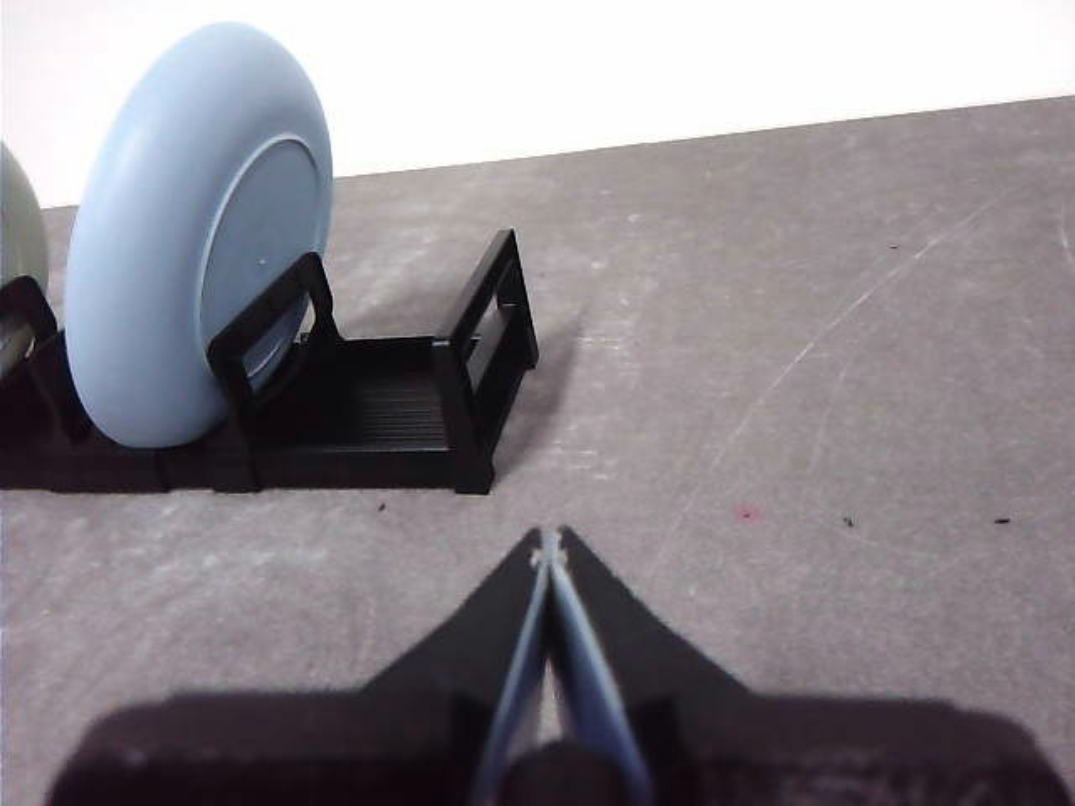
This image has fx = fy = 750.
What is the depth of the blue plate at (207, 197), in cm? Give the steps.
Actual size ≈ 17.1 cm
Edge pixels: (86, 407), (293, 61)
Size in pixels = √((293 - 86)² + (407 - 61)²) = 403 px
Distance = focal length × actual size / size in pixels = 750 × 17.1 / 403 = 31.8 cm
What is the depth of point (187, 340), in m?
0.311
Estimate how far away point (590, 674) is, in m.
0.088
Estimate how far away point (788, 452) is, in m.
0.328
